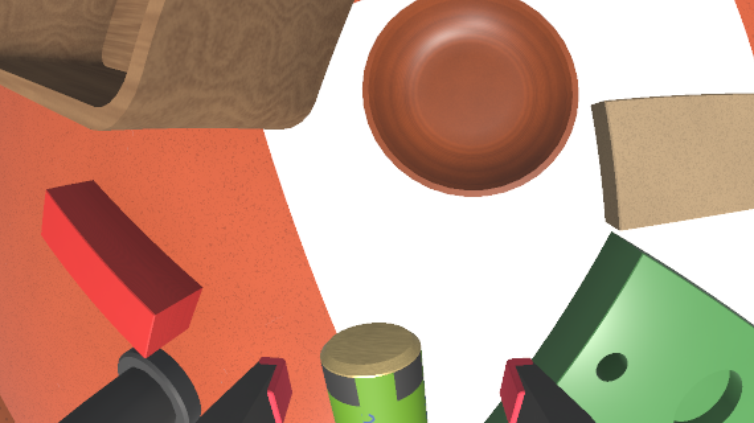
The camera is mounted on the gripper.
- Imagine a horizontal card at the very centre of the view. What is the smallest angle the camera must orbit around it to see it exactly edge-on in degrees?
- about 72 deg
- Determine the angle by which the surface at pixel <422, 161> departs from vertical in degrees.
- about 42 deg
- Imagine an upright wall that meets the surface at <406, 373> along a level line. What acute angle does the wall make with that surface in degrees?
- about 34 deg
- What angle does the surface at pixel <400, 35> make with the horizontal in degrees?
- about 52 deg
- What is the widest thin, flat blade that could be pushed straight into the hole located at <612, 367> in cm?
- about 1.7 cm
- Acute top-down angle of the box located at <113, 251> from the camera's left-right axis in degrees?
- about 33 deg
